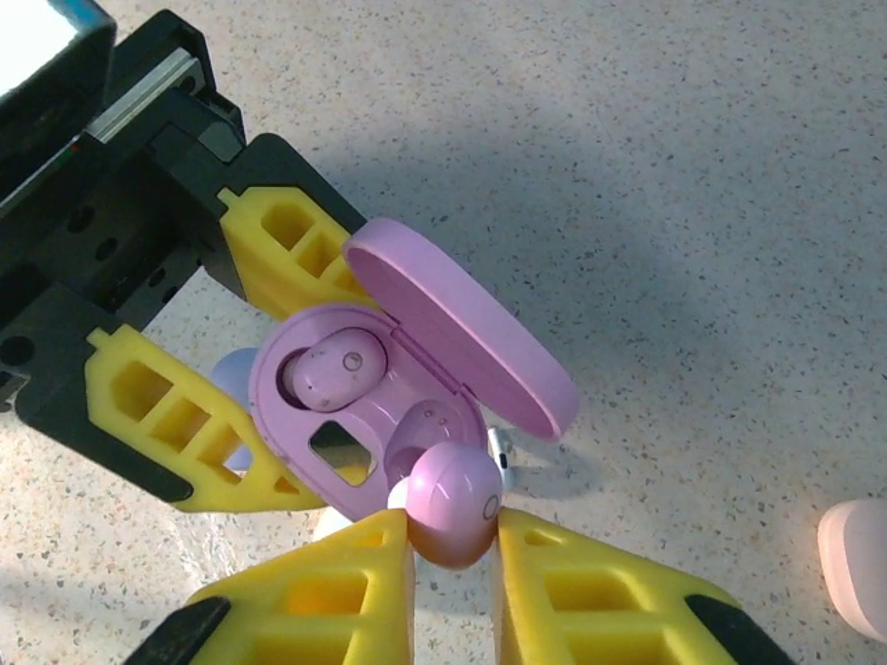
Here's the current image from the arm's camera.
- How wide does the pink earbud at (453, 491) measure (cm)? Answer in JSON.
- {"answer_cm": 1.4}
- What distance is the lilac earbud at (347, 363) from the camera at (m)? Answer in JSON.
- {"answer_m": 0.115}
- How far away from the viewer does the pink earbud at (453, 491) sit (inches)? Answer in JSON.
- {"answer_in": 3.3}
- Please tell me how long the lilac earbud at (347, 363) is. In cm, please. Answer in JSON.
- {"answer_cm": 2.1}
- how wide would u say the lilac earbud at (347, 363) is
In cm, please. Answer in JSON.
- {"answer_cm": 1.5}
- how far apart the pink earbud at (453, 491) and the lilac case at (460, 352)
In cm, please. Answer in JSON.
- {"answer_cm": 3.3}
